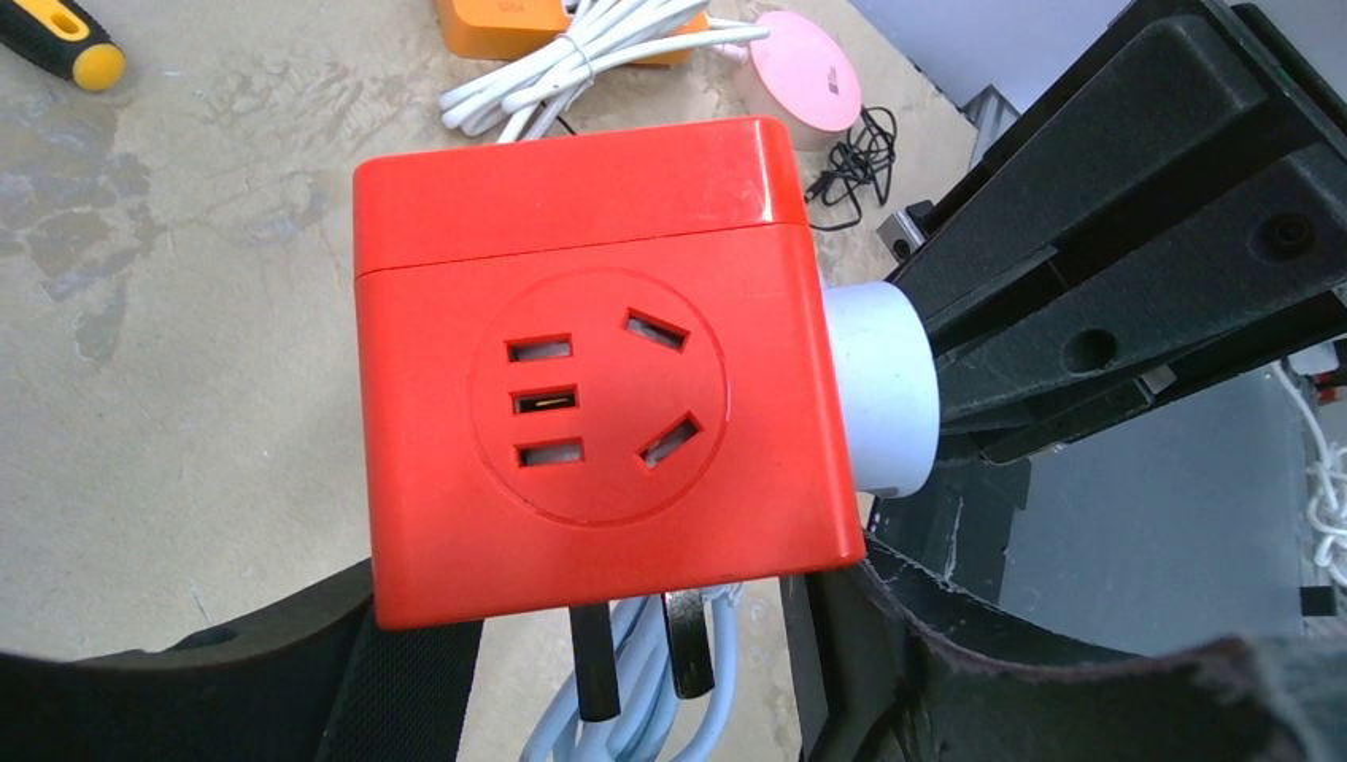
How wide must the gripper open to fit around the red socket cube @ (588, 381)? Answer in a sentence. Measured across, the red socket cube @ (588, 381) comes to 5.6 centimetres.
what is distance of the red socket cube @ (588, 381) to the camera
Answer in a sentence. Looking through the camera, the red socket cube @ (588, 381) is about 7.9 centimetres away.
